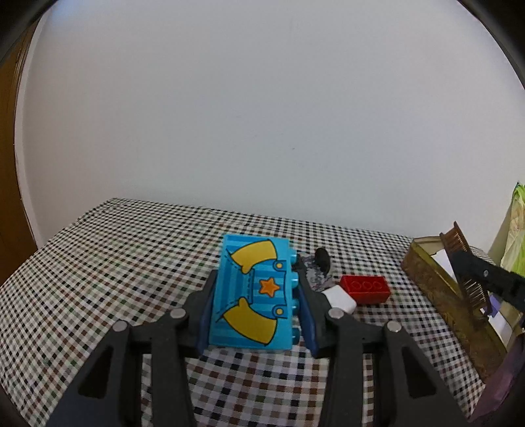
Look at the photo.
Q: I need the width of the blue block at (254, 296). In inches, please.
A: 1.5 in
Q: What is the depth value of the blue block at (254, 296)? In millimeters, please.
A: 92 mm
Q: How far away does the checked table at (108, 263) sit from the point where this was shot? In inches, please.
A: 8.9 in
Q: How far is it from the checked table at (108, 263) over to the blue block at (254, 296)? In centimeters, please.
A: 25.3 cm
